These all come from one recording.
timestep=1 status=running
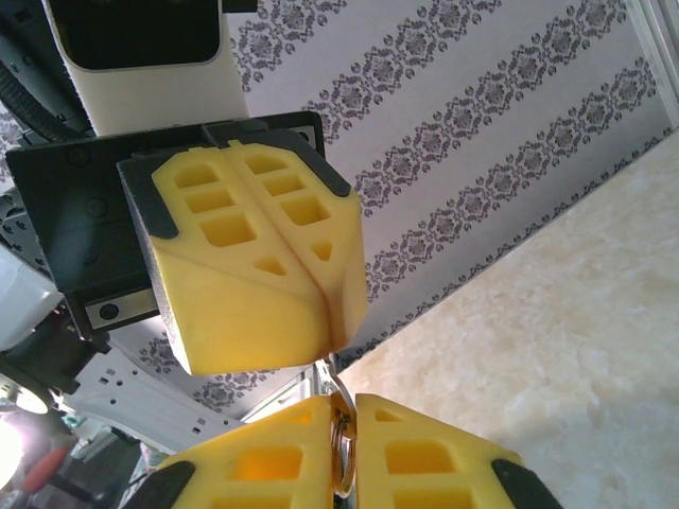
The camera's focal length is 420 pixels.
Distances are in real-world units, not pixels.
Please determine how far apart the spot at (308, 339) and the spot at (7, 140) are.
27.3 inches.

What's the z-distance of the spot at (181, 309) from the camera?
3.4 inches.

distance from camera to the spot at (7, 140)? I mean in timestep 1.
22.6 inches.

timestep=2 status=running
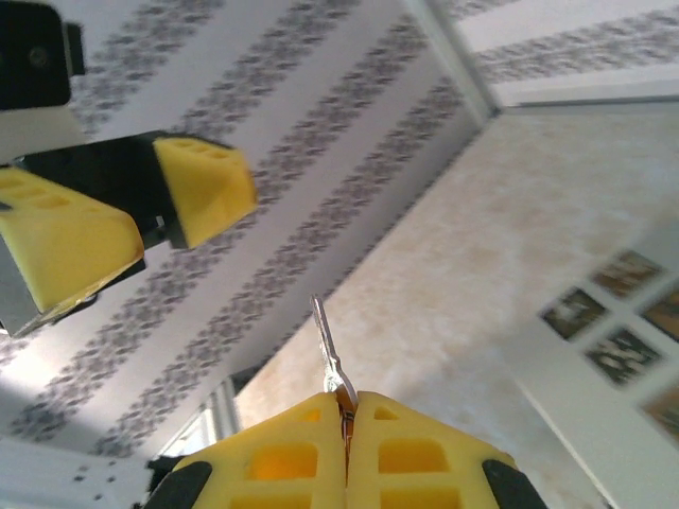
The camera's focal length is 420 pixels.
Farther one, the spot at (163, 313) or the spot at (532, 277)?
The spot at (163, 313).

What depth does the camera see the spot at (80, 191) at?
7.6 inches.

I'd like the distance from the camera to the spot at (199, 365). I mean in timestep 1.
3.7 inches.

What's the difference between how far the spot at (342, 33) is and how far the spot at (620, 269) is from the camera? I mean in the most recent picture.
14.7 inches.

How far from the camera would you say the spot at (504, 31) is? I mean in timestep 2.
26.1 inches.

